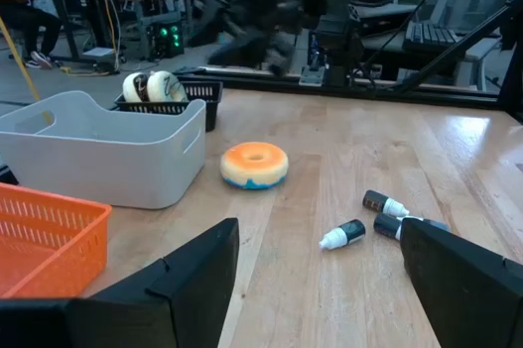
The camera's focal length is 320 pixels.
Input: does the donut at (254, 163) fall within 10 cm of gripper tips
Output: no
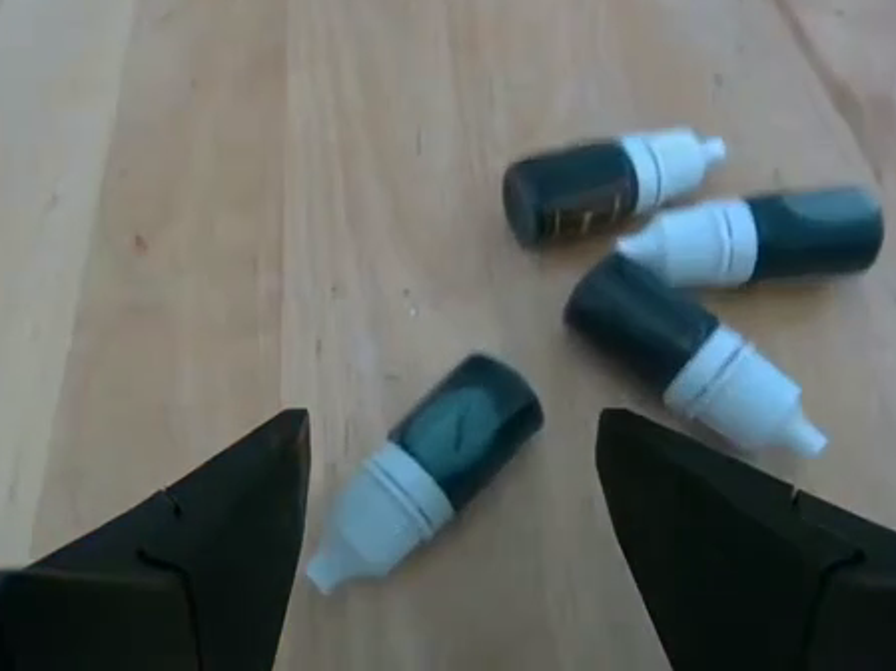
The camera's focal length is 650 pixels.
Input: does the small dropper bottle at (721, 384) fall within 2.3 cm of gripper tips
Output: no
